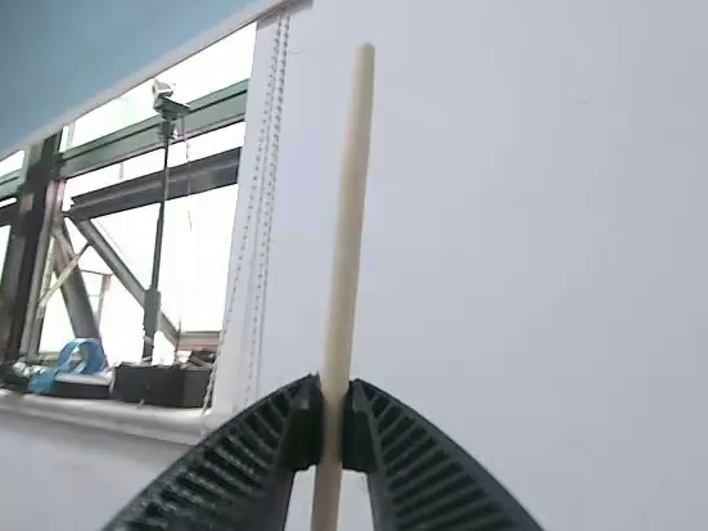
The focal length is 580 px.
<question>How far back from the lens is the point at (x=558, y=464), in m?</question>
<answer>0.484 meters</answer>
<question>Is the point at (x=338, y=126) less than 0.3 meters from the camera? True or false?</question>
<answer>False</answer>
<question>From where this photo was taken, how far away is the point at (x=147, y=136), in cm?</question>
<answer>123.3 centimeters</answer>
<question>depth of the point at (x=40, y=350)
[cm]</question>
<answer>137.2 centimeters</answer>
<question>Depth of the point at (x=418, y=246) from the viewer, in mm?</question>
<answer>619 millimeters</answer>
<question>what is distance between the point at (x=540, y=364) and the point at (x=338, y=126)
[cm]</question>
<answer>37.6 centimeters</answer>
